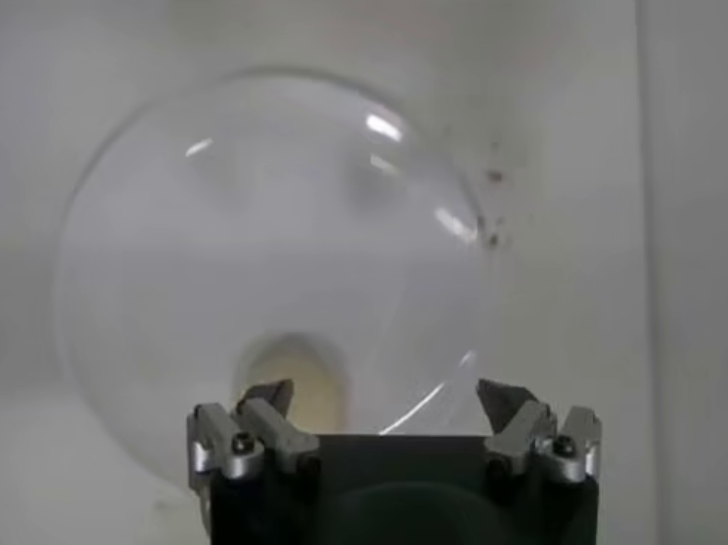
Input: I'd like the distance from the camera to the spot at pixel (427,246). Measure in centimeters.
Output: Roughly 40.1 cm
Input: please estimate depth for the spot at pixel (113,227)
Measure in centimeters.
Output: Roughly 35.3 cm
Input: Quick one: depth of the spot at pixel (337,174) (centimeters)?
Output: Roughly 39.1 cm
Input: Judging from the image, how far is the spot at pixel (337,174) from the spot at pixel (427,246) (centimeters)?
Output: Roughly 9.4 cm
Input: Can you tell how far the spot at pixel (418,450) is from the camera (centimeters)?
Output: Roughly 15.5 cm
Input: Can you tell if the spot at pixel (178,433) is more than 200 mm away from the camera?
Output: Yes
